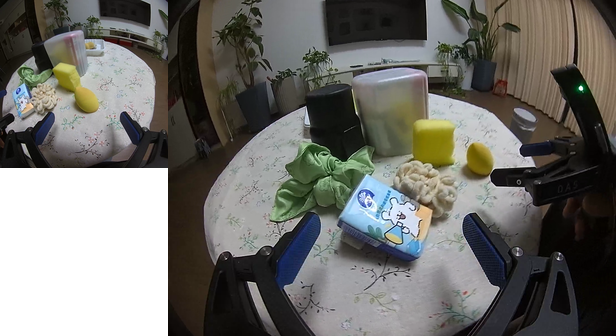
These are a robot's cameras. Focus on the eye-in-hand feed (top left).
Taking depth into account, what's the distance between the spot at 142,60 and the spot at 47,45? 15.1 inches.
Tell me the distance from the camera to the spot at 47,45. 7.0 inches.
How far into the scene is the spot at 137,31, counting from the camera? 55.1 inches.
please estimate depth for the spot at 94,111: 6.0 inches.
